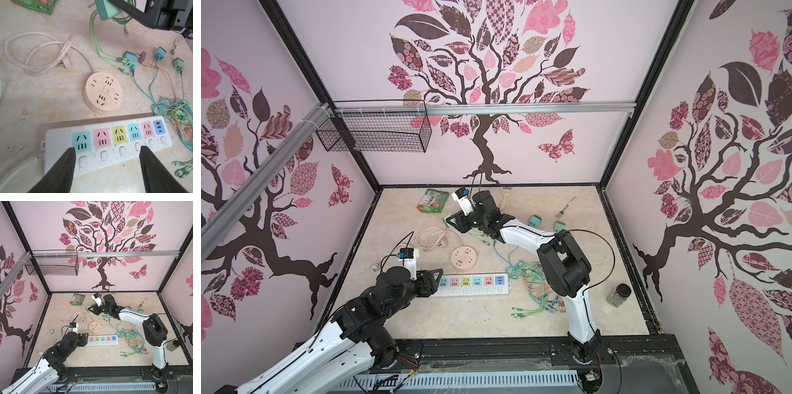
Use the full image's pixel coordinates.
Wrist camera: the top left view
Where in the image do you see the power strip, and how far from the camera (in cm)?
(58, 138), 20.3 cm

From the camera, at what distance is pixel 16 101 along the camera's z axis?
0.233 meters

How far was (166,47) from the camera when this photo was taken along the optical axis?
1.696ft

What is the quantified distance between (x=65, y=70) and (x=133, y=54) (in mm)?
233

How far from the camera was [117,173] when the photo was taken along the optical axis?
0.239m

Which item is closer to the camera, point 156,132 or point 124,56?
point 156,132

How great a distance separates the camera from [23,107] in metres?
0.233

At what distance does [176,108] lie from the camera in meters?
0.335

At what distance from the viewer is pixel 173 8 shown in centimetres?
11.3

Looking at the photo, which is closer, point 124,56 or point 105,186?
point 105,186

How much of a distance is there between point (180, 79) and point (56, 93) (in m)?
0.514

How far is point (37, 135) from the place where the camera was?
0.223 meters

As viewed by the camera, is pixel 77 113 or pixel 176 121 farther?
pixel 176 121

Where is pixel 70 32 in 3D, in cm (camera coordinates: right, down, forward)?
(-8.1, -19.1, 34.4)

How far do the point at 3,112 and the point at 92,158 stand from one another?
7.17 inches

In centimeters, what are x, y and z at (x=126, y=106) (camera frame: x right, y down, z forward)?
(9.1, 2.7, 30.9)

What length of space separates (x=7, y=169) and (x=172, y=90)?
0.515 metres

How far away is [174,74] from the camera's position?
448mm
